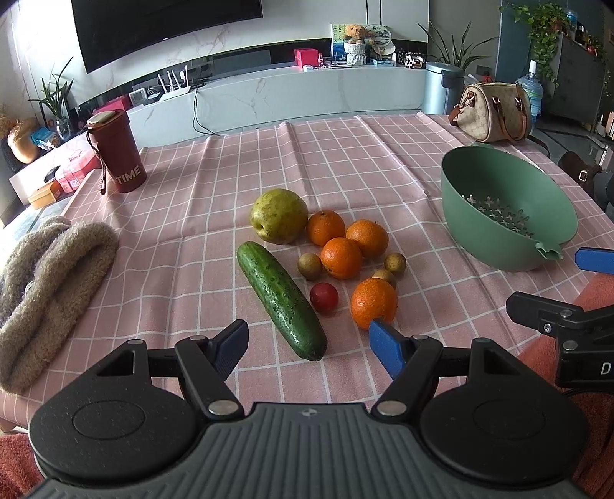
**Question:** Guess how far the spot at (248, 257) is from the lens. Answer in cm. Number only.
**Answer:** 28.7

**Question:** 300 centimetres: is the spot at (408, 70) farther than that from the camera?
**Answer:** no

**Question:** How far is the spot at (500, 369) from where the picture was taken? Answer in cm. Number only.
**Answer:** 7.2

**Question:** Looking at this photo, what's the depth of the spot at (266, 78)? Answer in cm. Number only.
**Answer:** 143.6

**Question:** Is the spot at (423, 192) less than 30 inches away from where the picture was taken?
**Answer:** yes

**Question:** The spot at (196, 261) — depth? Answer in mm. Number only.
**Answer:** 332

